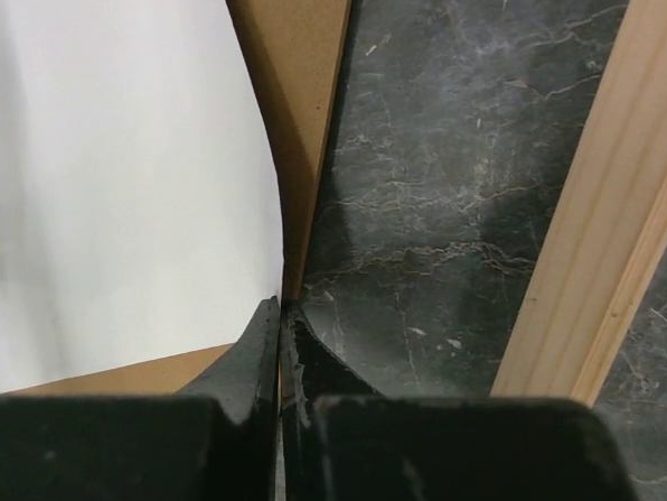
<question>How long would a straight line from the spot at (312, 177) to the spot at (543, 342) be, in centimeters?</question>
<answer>Around 7.4 centimeters.</answer>
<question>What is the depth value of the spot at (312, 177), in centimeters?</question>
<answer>Around 14.1 centimeters.</answer>
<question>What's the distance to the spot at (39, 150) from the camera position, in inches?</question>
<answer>Around 8.6 inches.</answer>
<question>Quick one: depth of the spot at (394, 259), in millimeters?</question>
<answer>Around 139 millimeters.</answer>
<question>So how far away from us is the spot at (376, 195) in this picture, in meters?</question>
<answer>Around 0.137 meters.</answer>
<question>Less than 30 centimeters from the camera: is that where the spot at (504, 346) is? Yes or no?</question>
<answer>Yes.</answer>
